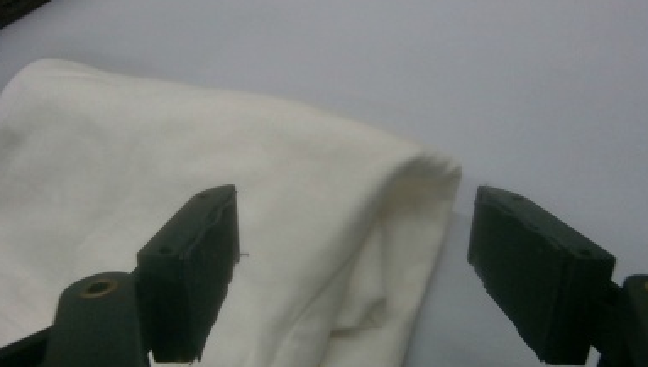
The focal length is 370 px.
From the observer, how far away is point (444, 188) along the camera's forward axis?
0.162 metres

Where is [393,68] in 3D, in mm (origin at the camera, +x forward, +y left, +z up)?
(248, -47, 78)

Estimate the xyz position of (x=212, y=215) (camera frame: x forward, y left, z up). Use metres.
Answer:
(0.083, 0.025, -0.007)

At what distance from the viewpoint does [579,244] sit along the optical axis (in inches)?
2.80

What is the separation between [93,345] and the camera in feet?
0.167

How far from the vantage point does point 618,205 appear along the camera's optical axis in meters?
0.164

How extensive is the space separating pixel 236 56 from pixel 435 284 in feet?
0.733

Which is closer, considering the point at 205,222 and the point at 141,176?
the point at 205,222

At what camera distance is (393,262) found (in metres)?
0.156

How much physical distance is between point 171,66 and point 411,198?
8.82 inches

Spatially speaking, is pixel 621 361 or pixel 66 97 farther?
pixel 66 97

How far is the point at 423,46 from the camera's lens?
25.9 centimetres

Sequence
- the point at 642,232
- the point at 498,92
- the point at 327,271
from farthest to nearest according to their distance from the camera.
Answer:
1. the point at 498,92
2. the point at 642,232
3. the point at 327,271

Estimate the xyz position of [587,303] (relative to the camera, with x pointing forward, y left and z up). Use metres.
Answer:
(0.069, -0.050, -0.023)

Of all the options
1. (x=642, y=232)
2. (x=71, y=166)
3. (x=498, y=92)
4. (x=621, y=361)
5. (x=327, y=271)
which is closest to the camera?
(x=621, y=361)

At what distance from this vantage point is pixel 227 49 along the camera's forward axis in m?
0.291

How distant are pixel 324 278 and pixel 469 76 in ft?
0.553

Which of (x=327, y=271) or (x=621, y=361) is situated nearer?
(x=621, y=361)

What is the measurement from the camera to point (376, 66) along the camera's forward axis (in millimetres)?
252

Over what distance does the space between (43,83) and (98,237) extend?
109mm

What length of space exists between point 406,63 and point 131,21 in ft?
0.881

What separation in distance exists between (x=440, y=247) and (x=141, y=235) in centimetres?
13.5

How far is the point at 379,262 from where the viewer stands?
14.8 cm
